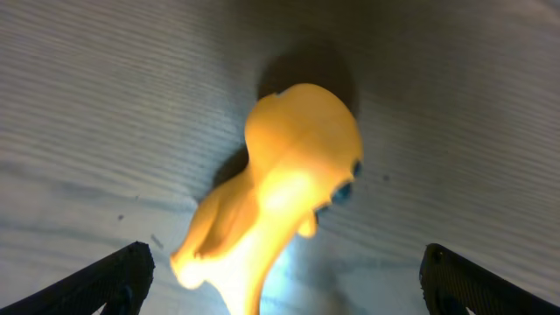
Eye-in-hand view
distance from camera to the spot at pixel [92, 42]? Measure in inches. 7.3 inches
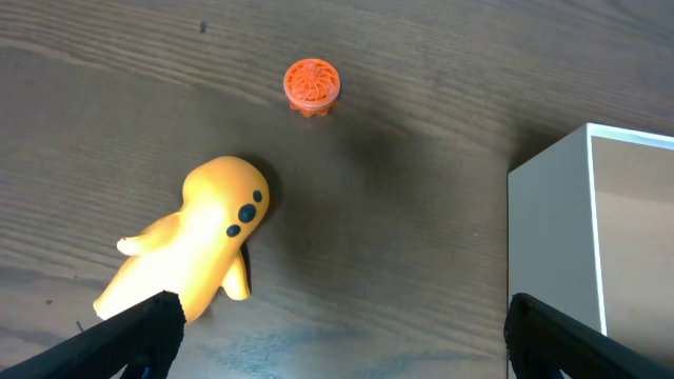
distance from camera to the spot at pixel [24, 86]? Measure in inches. 12.4 inches
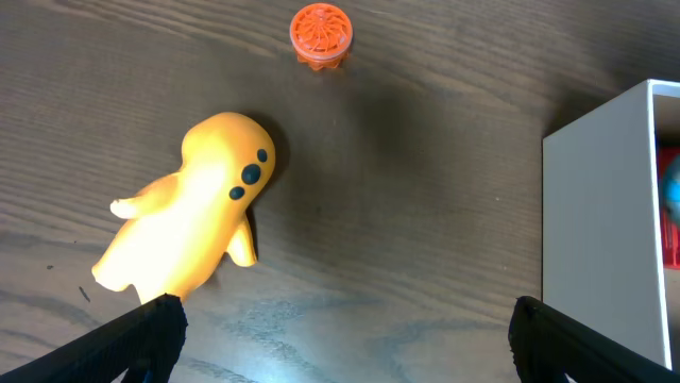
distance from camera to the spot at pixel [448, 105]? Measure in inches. 11.9 inches
